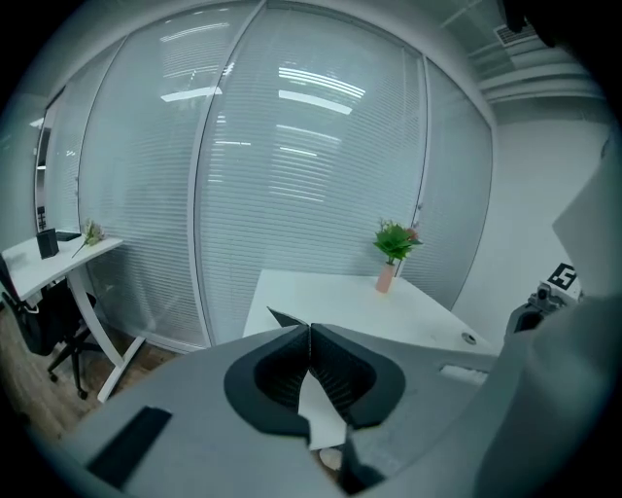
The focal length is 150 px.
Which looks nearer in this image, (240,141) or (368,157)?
(240,141)

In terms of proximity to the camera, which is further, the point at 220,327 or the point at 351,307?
the point at 220,327

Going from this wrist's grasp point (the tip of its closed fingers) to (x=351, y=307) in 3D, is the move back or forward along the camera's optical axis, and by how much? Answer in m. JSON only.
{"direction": "forward", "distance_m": 0.374}

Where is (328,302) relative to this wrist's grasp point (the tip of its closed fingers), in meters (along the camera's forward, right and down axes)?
(0.384, 0.053, 0.134)

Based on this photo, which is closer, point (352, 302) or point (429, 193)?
point (352, 302)

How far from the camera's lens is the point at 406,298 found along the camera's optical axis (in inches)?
23.30

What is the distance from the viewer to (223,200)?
562mm

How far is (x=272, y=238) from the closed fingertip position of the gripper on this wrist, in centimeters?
58.2

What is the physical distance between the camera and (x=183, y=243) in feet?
1.869

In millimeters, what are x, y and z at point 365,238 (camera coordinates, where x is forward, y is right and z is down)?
(735, 282, -55)

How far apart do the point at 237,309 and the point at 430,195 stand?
1311mm

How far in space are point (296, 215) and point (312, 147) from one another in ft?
1.012

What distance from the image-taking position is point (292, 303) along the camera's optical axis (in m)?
0.457

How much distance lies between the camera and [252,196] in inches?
22.90

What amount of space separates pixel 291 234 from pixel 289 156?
34.5cm

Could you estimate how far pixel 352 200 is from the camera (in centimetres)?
66.3

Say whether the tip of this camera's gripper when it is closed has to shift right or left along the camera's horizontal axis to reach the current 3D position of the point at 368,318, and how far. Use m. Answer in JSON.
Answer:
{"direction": "right", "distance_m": 0.179}

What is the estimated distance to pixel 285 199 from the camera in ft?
2.005

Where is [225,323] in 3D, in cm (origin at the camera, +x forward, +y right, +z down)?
(74.2, -50.5, 43.7)

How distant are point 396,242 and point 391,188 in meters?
0.349

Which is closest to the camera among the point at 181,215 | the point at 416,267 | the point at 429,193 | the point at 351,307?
the point at 351,307

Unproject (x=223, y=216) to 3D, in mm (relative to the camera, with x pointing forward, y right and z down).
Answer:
(582, -389, -145)

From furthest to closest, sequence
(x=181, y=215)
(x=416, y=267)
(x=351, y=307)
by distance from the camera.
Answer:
1. (x=416, y=267)
2. (x=181, y=215)
3. (x=351, y=307)

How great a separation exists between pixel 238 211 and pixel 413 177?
0.922 meters

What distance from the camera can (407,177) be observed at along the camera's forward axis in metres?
0.672

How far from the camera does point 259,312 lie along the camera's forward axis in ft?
1.283

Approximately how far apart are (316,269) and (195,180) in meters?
0.695
